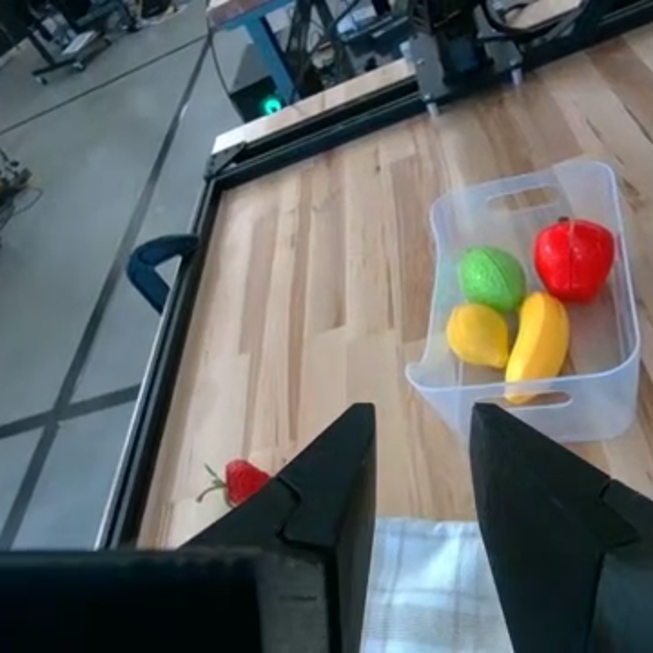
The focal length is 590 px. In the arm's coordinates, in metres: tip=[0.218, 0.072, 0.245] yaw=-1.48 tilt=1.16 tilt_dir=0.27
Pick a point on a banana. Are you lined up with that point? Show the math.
Banana: pixel (537, 341)
Where the gripper would land if it went straight down: below the picture
Gap right in the picture ≈ 0.014 m
Gap up in the picture ≈ 0.208 m
Picture right, in the arm's axes = (cos(yaw), sin(yaw)) = (cos(-1.48), sin(-1.48)) = (0.091, -0.996)
Picture up, in the arm's axes = (-sin(yaw), cos(yaw)) = (0.996, 0.091)
Move = gap right * picture right + gap up * picture up = 0.014 * (0.091, -0.996) + 0.208 * (0.996, 0.091) = (0.208, 0.005) m
Target = tip + move = (0.218, 0.072) + (0.208, 0.005) = (0.426, 0.077) m
Distance to move = sqrt(0.208^2 + 0.005^2) = 0.208 m
Lined up (within 0.02 m)? 0.208 >= 0.02, so no
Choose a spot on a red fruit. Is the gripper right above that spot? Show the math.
Red fruit: pixel (575, 258)
Where the gripper would land if it went straight down: below the picture
Gap right in the picture ≈ 0.053 m
Gap up in the picture ≈ 0.249 m
Picture right, in the arm's axes = (cos(yaw), sin(yaw)) = (cos(-1.48), sin(-1.48)) = (0.091, -0.996)
Picture up, in the arm's axes = (-sin(yaw), cos(yaw)) = (0.996, 0.091)
Move = gap right * picture right + gap up * picture up = 0.053 * (0.091, -0.996) + 0.249 * (0.996, 0.091) = (0.253, -0.030) m
Target = tip + move = (0.218, 0.072) + (0.253, -0.030) = (0.471, 0.042) m
Distance to move = sqrt(0.253^2 + (-0.030)^2) = 0.255 m
Lined up (within 0.02 m)? 0.255 >= 0.02, so no
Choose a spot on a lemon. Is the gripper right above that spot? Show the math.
Lemon: pixel (479, 334)
Where the gripper would land if it went straight down: below the picture
Gap right in the picture ≈ -0.023 m
Gap up in the picture ≈ 0.222 m
Picture right, in the arm's axes = (cos(yaw), sin(yaw)) = (cos(-1.48), sin(-1.48)) = (0.091, -0.996)
Picture up, in the arm's axes = (-sin(yaw), cos(yaw)) = (0.996, 0.091)
Move = gap right * picture right + gap up * picture up = -0.023 * (0.091, -0.996) + 0.222 * (0.996, 0.091) = (0.219, 0.043) m
Target = tip + move = (0.218, 0.072) + (0.219, 0.043) = (0.437, 0.115) m
Distance to move = sqrt(0.219^2 + 0.043^2) = 0.223 m
Lined up (within 0.02 m)? 0.223 >= 0.02, so no
